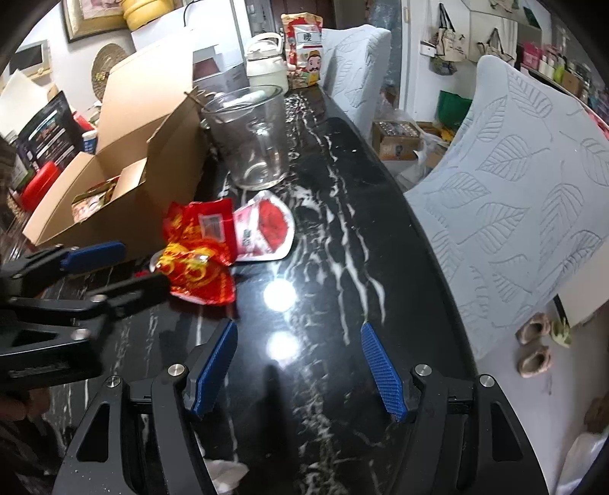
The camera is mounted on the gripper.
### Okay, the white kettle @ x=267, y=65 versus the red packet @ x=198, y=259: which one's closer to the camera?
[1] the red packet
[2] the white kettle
[1] the red packet

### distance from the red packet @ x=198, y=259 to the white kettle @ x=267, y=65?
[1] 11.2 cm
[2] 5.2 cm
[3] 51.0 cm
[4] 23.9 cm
[3] 51.0 cm

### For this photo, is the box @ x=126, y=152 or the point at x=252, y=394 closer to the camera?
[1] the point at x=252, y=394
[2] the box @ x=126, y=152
[1] the point at x=252, y=394

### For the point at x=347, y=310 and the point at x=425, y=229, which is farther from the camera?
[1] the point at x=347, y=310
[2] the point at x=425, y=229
[2] the point at x=425, y=229

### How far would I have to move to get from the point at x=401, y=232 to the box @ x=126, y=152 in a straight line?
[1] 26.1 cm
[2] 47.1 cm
[2] 47.1 cm

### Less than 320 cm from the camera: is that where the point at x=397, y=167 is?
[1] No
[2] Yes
[2] Yes

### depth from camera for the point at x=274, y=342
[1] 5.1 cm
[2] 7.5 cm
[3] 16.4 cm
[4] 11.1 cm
[3] 16.4 cm

